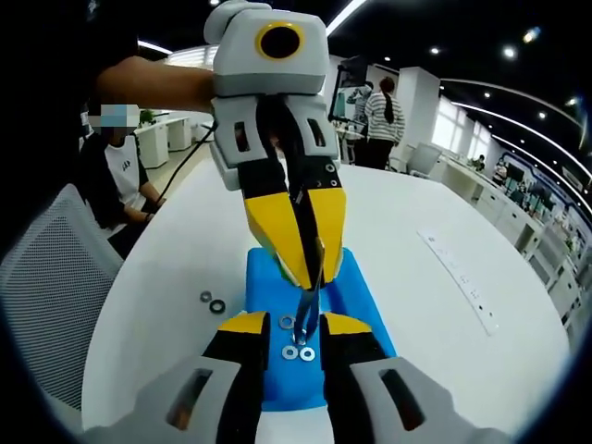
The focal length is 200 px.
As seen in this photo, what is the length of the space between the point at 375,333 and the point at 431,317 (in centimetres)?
13.4

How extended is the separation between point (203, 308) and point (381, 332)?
192mm

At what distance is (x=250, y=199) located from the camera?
3.49 inches

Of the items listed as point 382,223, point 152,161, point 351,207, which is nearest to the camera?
point 382,223

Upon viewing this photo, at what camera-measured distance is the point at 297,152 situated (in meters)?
0.109

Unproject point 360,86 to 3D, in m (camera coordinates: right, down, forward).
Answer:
(0.565, -1.258, 1.365)

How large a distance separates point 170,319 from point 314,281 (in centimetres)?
19.1

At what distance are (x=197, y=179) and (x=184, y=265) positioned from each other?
1.056 feet

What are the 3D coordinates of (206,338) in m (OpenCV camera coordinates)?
(-0.096, 0.118, 0.165)

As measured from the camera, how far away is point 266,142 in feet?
0.351

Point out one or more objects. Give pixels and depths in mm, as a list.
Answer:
- tweezers (309, 291): 94 mm

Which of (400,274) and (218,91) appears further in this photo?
(400,274)

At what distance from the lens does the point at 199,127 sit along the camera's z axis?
349.0 centimetres

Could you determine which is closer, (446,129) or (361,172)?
(361,172)

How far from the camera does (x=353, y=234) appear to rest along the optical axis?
355mm

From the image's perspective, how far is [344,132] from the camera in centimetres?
196.2

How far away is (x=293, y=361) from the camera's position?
0.522 feet

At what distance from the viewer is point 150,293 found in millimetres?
189
